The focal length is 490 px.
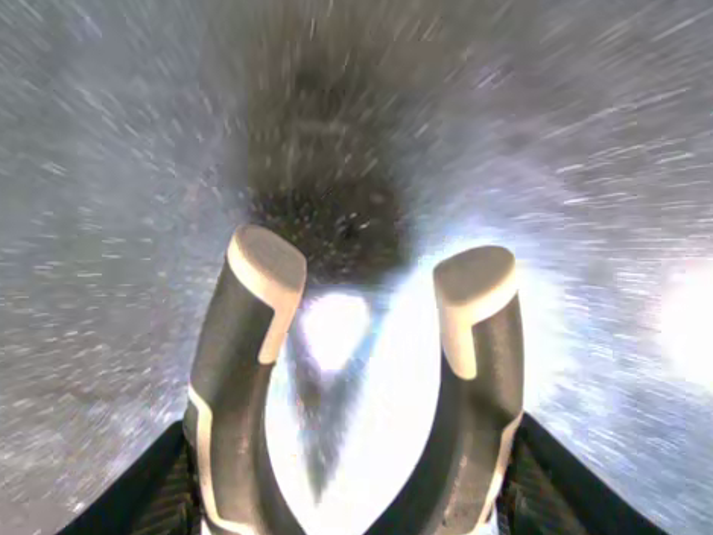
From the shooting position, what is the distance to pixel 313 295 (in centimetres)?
12.6

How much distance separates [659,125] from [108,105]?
12.8cm

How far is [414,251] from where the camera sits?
0.409ft

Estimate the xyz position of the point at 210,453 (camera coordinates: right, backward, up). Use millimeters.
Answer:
(-24, -80, -31)

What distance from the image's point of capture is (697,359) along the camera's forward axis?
0.142m

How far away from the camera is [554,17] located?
109 mm

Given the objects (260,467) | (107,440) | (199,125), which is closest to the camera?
(260,467)

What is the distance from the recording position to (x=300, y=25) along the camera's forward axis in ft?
0.346

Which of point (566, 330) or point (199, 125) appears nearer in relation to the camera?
point (199, 125)

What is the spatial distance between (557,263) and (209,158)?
9.1 cm

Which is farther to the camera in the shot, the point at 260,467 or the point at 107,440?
the point at 107,440

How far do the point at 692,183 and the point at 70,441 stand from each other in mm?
178

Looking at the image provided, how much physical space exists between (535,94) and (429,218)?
37 mm

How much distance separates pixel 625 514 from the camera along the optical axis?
6.7cm

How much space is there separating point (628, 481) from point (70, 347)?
168mm

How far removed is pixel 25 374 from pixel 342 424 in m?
0.087

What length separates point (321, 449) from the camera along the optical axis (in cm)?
14.2

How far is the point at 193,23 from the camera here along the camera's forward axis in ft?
0.340

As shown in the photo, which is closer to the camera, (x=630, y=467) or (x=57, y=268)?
(x=57, y=268)

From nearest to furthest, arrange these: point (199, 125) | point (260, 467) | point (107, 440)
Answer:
point (260, 467) → point (199, 125) → point (107, 440)

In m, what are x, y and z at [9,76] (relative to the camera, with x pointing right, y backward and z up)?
(-0.076, -0.104, 0.042)

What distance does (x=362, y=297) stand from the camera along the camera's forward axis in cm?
12.8

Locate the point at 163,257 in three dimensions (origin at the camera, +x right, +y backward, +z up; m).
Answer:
(-0.048, -0.120, 0.002)
